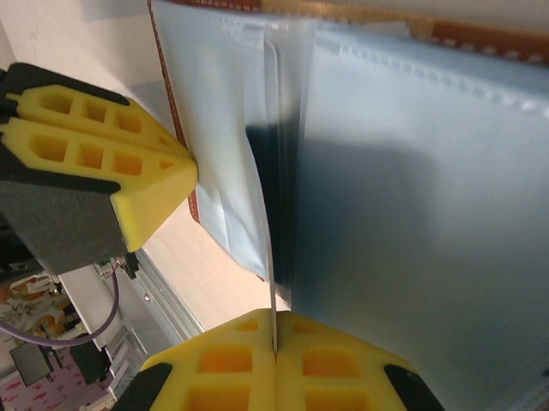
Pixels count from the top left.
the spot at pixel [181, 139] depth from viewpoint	5.7 in
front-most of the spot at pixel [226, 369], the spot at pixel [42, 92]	the spot at pixel [226, 369]
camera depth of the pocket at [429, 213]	2.9 in
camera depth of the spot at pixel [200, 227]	7.1 in
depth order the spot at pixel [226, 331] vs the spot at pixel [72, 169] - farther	the spot at pixel [72, 169]
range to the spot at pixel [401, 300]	3.5 in
